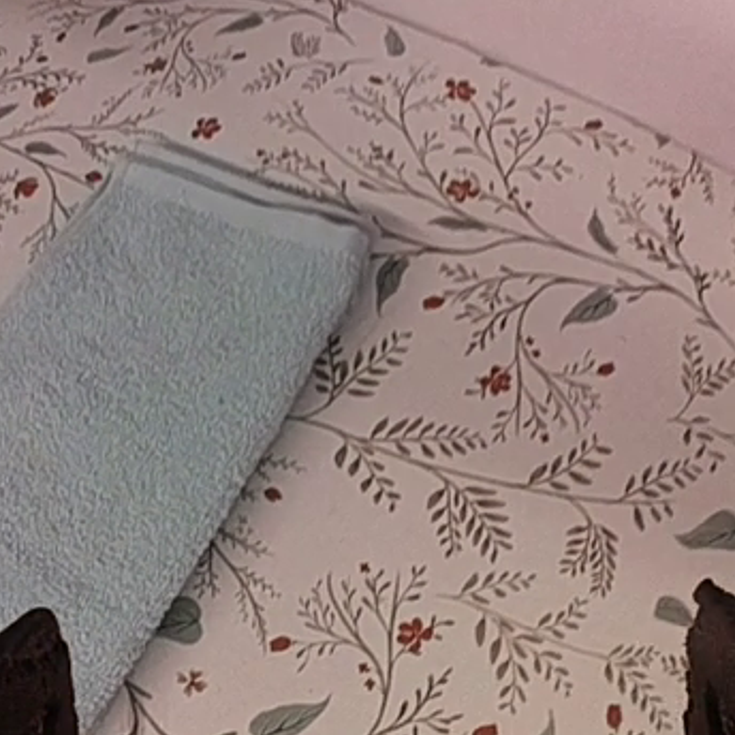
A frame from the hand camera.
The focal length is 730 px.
Is the blue towel at (80, 454) right of the gripper or left of it?
Left

How far past the fingertips, in the pointing direction, is the blue towel at (80, 454)? I need it in cm.
17.2cm

